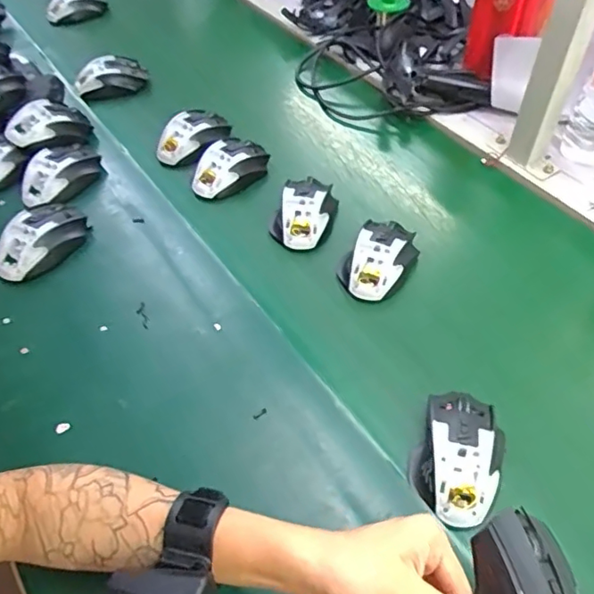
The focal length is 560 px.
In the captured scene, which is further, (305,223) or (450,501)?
(305,223)

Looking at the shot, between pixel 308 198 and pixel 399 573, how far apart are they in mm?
453

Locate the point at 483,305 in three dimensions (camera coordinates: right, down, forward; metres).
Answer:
(0.302, 0.014, 0.897)

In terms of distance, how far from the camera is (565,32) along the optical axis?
0.624 metres

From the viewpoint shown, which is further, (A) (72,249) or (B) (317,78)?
(B) (317,78)

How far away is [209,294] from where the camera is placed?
0.622m

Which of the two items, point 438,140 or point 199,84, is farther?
point 199,84

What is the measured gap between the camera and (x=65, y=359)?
558mm

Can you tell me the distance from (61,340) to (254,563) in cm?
33.1

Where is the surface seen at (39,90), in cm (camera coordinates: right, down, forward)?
(-37.6, -30.2, 81.2)

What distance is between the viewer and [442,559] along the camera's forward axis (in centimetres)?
34.2

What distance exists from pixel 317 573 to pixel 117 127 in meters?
0.753

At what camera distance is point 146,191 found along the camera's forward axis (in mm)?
750

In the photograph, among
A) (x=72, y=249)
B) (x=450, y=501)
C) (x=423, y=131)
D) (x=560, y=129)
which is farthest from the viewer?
(x=423, y=131)

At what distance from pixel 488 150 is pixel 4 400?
0.687 meters

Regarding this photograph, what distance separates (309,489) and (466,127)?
0.586m

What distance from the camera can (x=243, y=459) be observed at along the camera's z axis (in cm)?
49.7

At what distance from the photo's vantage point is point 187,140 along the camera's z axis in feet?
2.540

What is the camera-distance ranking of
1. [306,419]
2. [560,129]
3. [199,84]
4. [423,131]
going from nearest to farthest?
[306,419]
[560,129]
[423,131]
[199,84]

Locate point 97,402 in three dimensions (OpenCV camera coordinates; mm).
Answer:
(-190, 100, 528)

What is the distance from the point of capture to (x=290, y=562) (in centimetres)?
33.9

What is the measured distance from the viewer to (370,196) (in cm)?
72.9

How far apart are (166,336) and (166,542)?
25.4 cm
